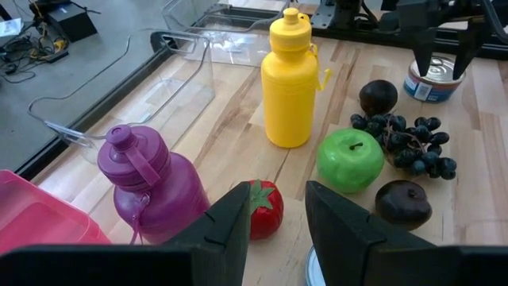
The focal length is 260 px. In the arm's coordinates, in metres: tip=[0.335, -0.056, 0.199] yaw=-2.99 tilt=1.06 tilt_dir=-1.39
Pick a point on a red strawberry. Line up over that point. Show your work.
Red strawberry: at (264, 208)
Spot straight below the gripper: below the picture
Error right in the picture: about -0.010 m
Error up in the picture: about 0.071 m
Picture right, in the arm's axes = (cos(yaw), sin(yaw)) = (cos(-2.99), sin(-2.99)) = (-0.989, -0.151)
Picture up, in the arm's axes = (-sin(yaw), cos(yaw)) = (0.151, -0.989)
Move = error right * picture right + error up * picture up = -0.010 * (-0.989, -0.151) + 0.071 * (0.151, -0.989) = (0.021, -0.069) m
Goal = tip + move = (0.335, -0.056) + (0.021, -0.069) = (0.356, -0.125) m
Distance to move = sqrt(0.021^2 + (-0.069)^2) = 0.072 m
Lined up before moving (within 0.02 m)? 0.072 >= 0.02, so no
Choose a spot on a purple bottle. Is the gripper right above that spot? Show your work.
Purple bottle: at (151, 187)
Spot straight below the gripper: below the picture
Error right in the picture: about -0.089 m
Error up in the picture: about 0.041 m
Picture right, in the arm's axes = (cos(yaw), sin(yaw)) = (cos(-2.99), sin(-2.99)) = (-0.989, -0.151)
Picture up, in the arm's axes = (-sin(yaw), cos(yaw)) = (0.151, -0.989)
Move = error right * picture right + error up * picture up = -0.089 * (-0.989, -0.151) + 0.041 * (0.151, -0.989) = (0.094, -0.027) m
Goal = tip + move = (0.335, -0.056) + (0.094, -0.027) = (0.429, -0.083) m
Distance to move = sqrt(0.094^2 + (-0.027)^2) = 0.098 m
Lined up (within 0.02 m)? 0.098 >= 0.02, so no
